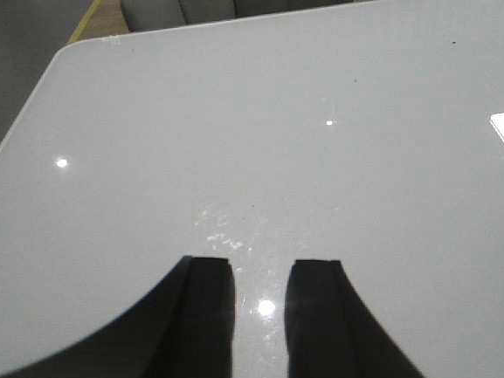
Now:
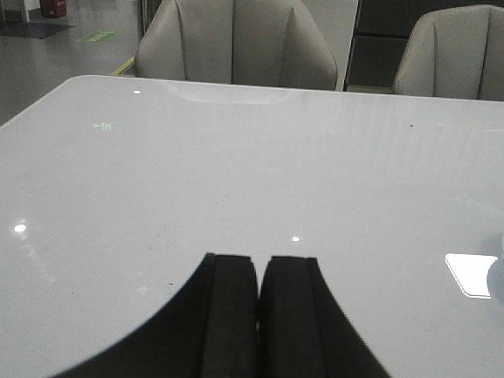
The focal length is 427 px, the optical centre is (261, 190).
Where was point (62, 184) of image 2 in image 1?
[79, 216]
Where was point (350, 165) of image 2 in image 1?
[388, 124]
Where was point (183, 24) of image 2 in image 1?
out of view
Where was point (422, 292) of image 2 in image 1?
[492, 313]
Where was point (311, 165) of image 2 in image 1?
[342, 132]
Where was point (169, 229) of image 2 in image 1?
hidden
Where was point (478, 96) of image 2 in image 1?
out of view
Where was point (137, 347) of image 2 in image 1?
on the gripper
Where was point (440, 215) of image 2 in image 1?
[503, 185]
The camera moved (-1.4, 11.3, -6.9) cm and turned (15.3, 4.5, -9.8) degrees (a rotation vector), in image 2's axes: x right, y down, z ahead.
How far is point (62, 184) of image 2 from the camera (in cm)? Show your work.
Match in image 1: (79, 216)
Lens distortion: small
Corrected for the turn = (79, 216) rotated by (-15.3, -4.5, 9.8) degrees = (16, 300)
Parallax in y = 300 - 184 = 116 px
Pixels from centre = 300 - 190 = 110 px
Depth = (focal length * move down - pixels from centre * move ahead) / parallax = (427 * 11.3 - 110 * (-6.9)) / 116 = (4825.1 - (-759)) / 116 = 5584.1 / 116 = 48.1 cm
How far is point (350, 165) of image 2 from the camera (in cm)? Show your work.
Match in image 1: (388, 124)
Lens distortion: small
Corrected for the turn = (388, 124) rotated by (-15.3, -4.5, 9.8) degrees = (352, 258)
Parallax in y = 258 - 165 = 93 px
Pixels from centre = 258 - 190 = 68 px
Depth = (focal length * move down - pixels from centre * move ahead) / parallax = (427 * 11.3 - 68 * (-6.9)) / 93 = (4825.1 - (-469.2)) / 93 = 5294.3 / 93 = 56.9 cm
